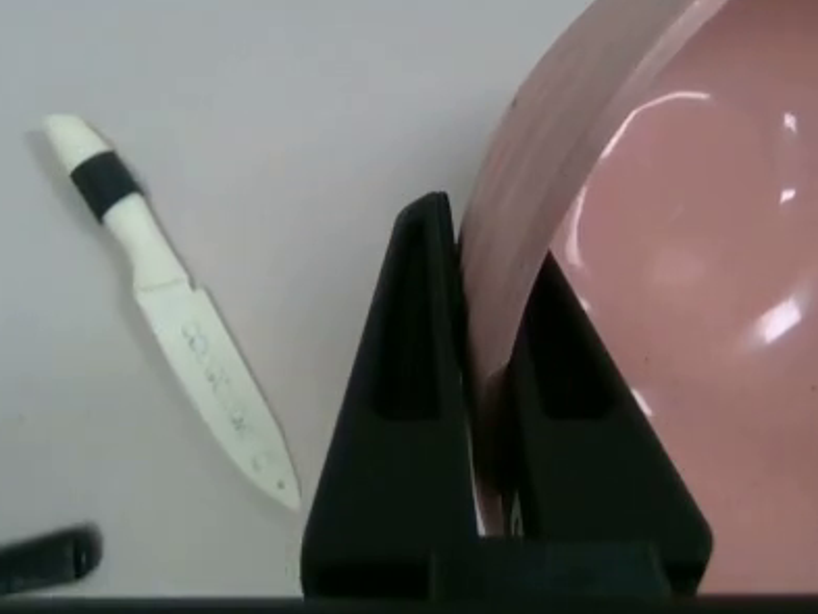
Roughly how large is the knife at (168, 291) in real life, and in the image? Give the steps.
True span ≈ 19.8 cm
Endpoints: (75, 117), (282, 502)
Span in pixels = √((282 − 75)² + (502 − 117)²) = 437 px
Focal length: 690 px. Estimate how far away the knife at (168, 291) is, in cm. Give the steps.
Depth = focal length × true span ÷ span in pixels = 690 × 19.8 ÷ 437 = 31.3 cm
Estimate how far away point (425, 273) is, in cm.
9.8
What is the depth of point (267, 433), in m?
0.285
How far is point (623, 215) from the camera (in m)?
0.143
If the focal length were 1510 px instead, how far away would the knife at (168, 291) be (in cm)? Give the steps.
Depth = focal length × true span ÷ span in pixels = 1510 × 19.8 ÷ 437 = 68.4 cm
